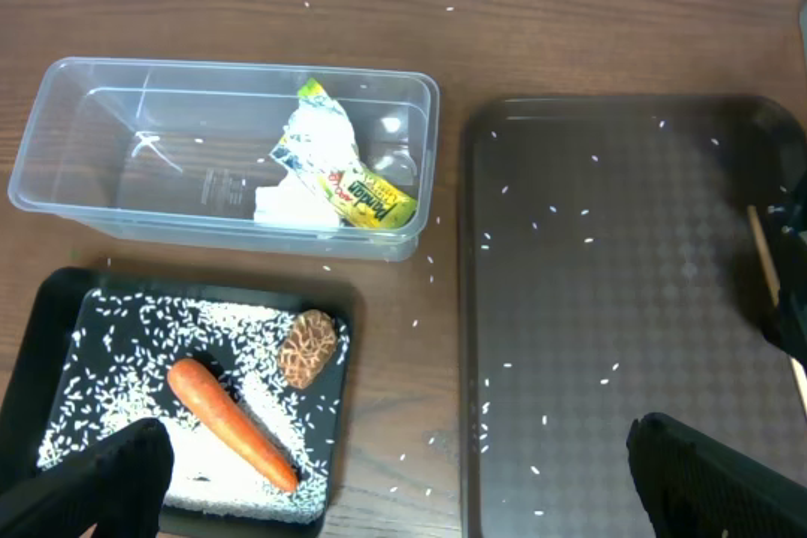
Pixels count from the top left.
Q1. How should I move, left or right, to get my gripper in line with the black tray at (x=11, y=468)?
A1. left

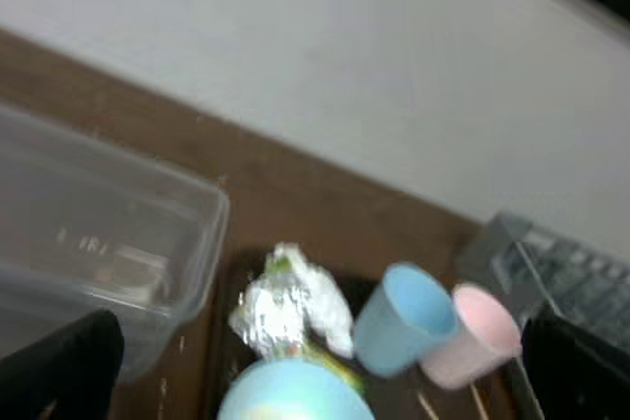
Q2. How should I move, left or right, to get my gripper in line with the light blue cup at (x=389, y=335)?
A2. right

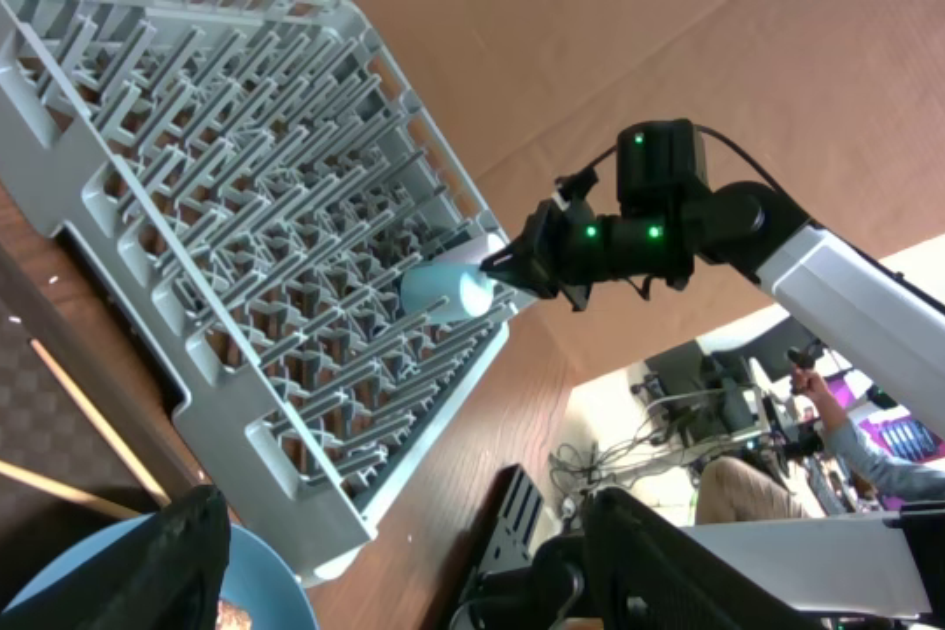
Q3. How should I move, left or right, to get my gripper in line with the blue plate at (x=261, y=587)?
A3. left

